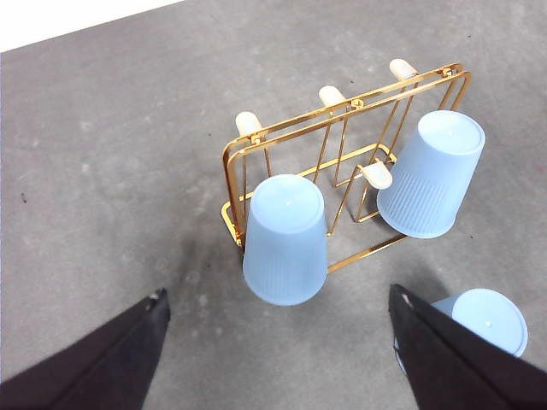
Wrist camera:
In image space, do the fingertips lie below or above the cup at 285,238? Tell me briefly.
The fingertips appear below the cup at 285,238 in the 2D image.

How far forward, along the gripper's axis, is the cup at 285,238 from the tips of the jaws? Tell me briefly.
14.8 cm forward.

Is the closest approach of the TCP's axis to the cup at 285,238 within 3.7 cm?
nope

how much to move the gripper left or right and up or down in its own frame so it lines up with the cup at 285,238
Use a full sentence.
It's 0.3 cm right and 4.9 cm down in the gripper's frame.

